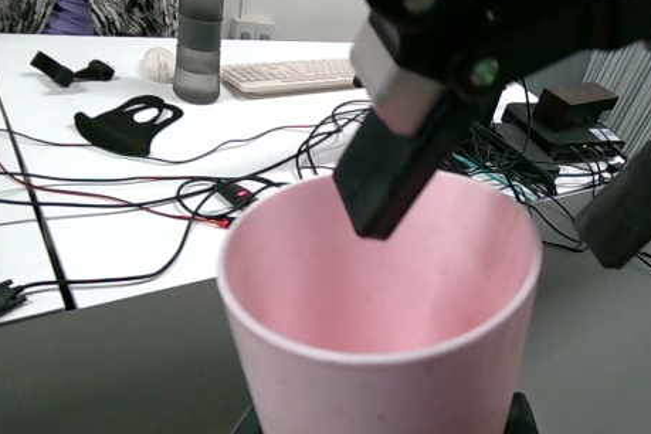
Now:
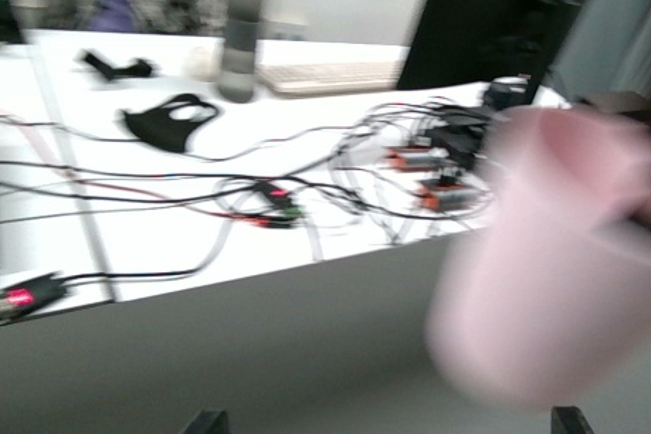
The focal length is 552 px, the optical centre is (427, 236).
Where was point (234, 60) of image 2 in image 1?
[193, 61]
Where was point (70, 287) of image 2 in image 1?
[24, 295]
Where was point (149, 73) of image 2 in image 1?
[106, 75]
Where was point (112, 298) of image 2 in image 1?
[68, 306]
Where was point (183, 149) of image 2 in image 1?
[143, 152]
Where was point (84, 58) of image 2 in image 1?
[37, 62]
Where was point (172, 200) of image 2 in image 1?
[131, 204]
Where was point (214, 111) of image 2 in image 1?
[174, 113]
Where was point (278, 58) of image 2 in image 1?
[242, 58]
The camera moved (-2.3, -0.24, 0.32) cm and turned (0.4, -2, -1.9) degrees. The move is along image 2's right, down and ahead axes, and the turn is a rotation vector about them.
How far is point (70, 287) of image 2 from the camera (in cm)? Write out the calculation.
In image 1: (24, 295)
Lens distortion: small
Without the rotation = (24, 295) rotated by (-0.4, 2, 1.9) degrees = (51, 285)
Parallax in x = 51 - 70 = -19 px
Pixels from centre = 51 - 427 = -376 px
Depth = (focal length * move right - pixels from centre * move ahead) / parallax = (552 * (-2.3) - (-376) * 0.32) / (-19) = (-1269.6 - (-120.32)) / (-19) = -1149.28 / (-19) = 60.5 cm
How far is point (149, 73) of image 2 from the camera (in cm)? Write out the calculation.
In image 1: (106, 75)
Lens distortion: small
Without the rotation = (106, 75) rotated by (-0.4, 2, 1.9) degrees = (137, 72)
Parallax in x = 137 - 149 = -12 px
Pixels from centre = 137 - 427 = -290 px
Depth = (focal length * move right - pixels from centre * move ahead) / parallax = (552 * (-2.3) - (-290) * 0.32) / (-12) = (-1269.6 - (-92.8)) / (-12) = -1176.8 / (-12) = 98.1 cm
